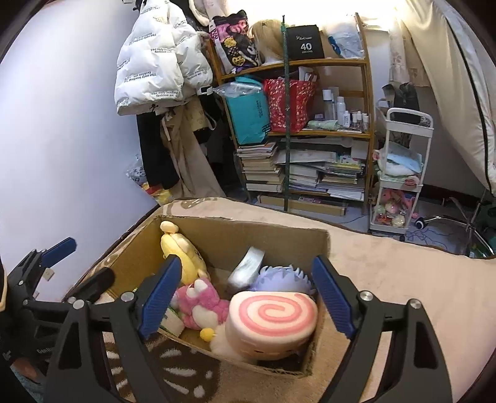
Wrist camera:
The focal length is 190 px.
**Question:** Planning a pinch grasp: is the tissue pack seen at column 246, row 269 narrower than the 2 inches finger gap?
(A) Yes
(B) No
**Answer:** (A) Yes

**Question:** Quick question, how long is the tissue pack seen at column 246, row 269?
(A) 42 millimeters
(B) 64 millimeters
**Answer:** (B) 64 millimeters

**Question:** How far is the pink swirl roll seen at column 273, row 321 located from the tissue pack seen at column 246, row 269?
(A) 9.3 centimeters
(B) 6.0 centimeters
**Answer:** (A) 9.3 centimeters

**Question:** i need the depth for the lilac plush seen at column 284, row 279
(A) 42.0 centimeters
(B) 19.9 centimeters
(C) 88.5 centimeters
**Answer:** (B) 19.9 centimeters

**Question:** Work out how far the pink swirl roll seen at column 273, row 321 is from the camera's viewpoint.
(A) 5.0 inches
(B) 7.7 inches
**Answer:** (A) 5.0 inches

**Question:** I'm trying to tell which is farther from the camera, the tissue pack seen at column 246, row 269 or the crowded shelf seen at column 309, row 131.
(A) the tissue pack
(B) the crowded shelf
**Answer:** (B) the crowded shelf

